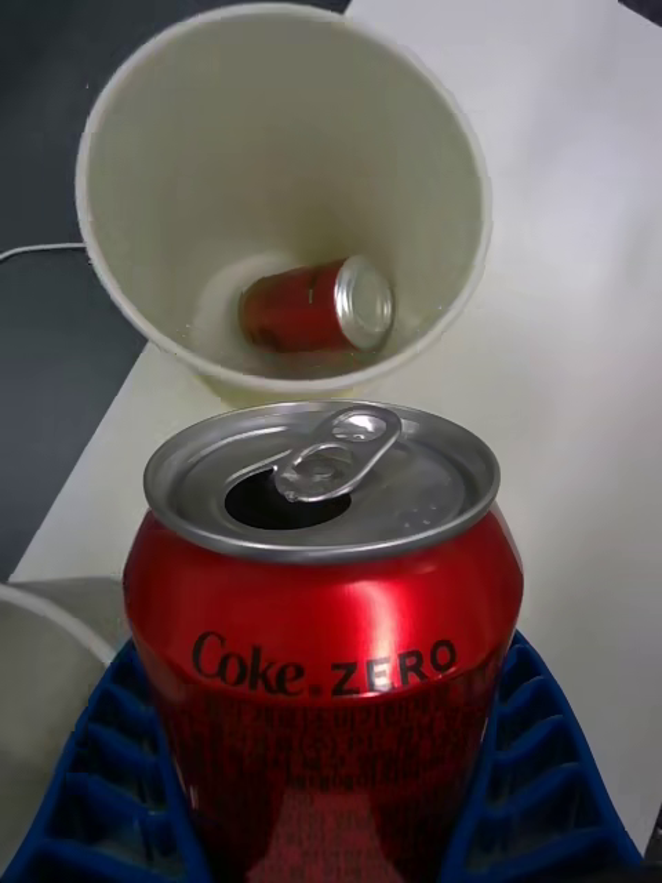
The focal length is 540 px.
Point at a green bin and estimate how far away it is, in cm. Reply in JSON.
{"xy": [153, 195], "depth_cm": 34.0}
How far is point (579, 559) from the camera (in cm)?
51.6
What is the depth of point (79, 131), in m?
1.322
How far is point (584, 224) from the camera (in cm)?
56.9
